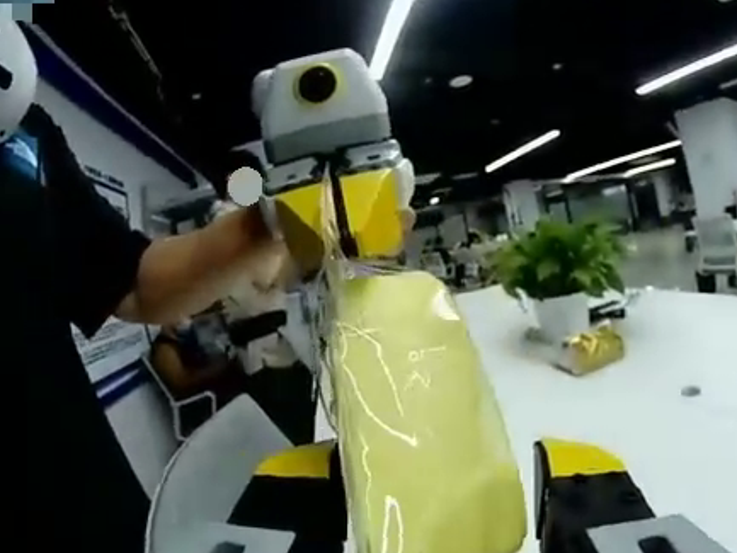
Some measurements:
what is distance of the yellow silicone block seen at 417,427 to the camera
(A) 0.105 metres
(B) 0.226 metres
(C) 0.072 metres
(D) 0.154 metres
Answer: C
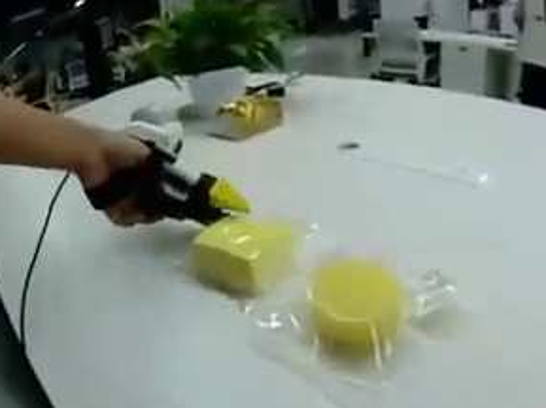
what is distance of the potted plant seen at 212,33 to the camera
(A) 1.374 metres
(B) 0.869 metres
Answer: B
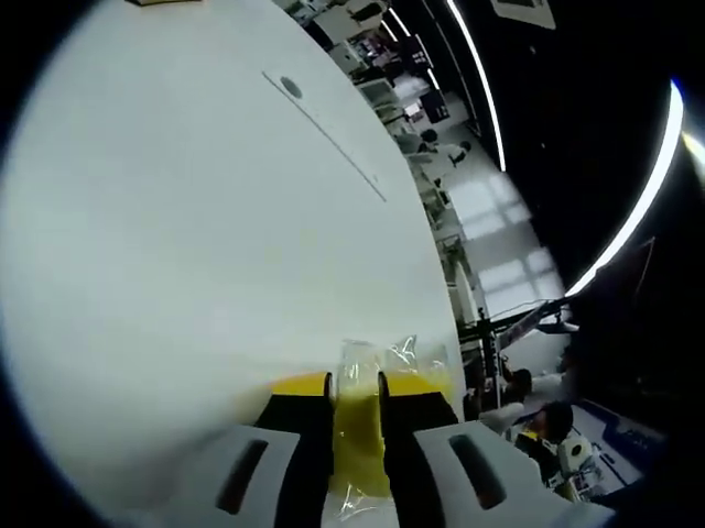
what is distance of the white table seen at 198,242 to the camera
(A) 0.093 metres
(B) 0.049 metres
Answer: A
